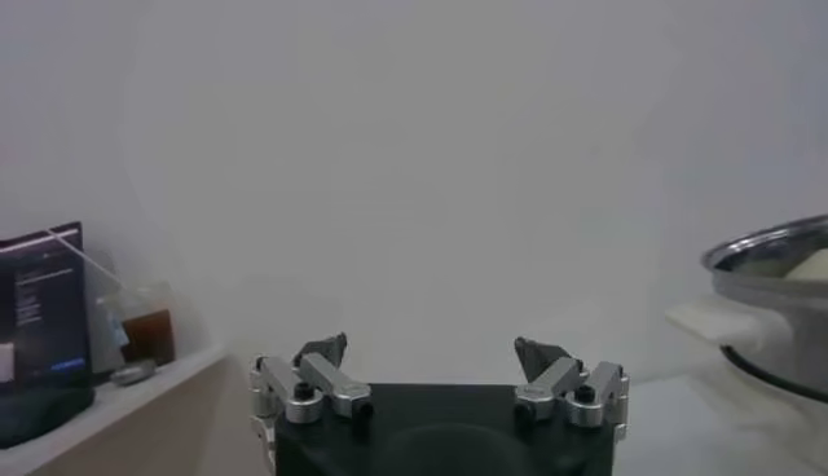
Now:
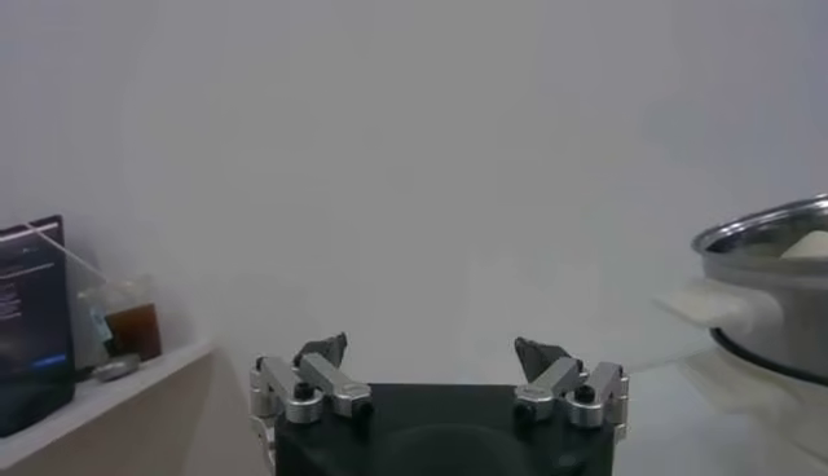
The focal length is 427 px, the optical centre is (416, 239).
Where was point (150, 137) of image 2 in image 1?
[168, 146]
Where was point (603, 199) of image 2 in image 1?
[612, 211]
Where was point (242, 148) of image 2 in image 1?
[257, 157]
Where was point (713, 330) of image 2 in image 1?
[724, 348]
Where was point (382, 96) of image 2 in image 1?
[394, 108]
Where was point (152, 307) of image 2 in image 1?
[166, 312]
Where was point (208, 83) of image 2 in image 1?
[225, 94]
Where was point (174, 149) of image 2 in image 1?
[190, 158]
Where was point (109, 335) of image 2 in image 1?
[125, 340]
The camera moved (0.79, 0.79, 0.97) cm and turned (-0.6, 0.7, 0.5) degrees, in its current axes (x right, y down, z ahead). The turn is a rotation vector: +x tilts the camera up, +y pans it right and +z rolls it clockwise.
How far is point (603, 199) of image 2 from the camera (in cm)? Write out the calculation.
Match in image 1: (612, 211)
Lens distortion: small
Corrected for the turn = (612, 211) rotated by (0.6, -0.7, -0.5) degrees = (606, 205)
Shift in y = 205 - 199 = 6 px, too small to triangulate
Depth ≈ 61.5 cm
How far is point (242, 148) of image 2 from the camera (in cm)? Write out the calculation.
Match in image 1: (257, 157)
Lens distortion: small
Corrected for the turn = (257, 157) rotated by (0.6, -0.7, -0.5) degrees = (250, 153)
Shift in x = 250 - 242 = 8 px, too small to triangulate
Depth ≈ 65.8 cm
